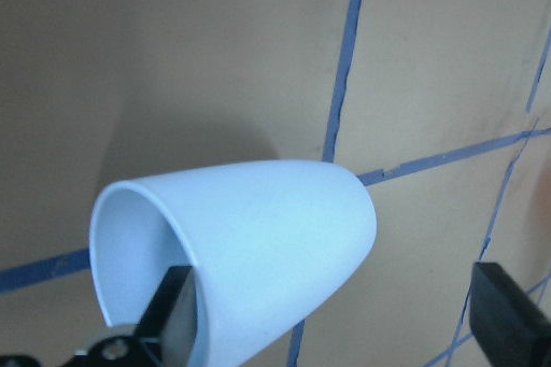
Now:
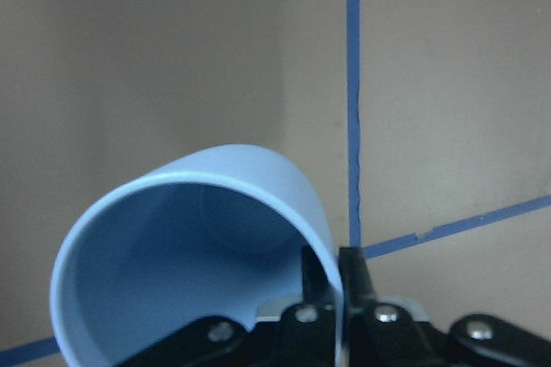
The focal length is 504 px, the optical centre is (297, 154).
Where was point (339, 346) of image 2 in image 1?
moved
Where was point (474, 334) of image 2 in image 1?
on the gripper
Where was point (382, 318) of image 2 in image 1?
on the gripper
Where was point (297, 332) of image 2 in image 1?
on the gripper
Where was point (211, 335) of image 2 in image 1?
on the gripper
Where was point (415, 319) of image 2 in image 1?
on the gripper
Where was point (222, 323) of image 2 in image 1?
on the gripper
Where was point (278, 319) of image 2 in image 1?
on the gripper
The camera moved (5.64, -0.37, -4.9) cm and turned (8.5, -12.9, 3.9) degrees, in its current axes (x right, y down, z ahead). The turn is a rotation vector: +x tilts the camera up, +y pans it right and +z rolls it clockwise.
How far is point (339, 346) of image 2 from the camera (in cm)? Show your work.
Same point in image 1: it moved, so can't triangulate
Estimated depth ≈ 12.8 cm
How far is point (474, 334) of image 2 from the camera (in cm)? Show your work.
Same point in image 1: it moves with the camera, so can't triangulate
Estimated depth ≈ 10.6 cm
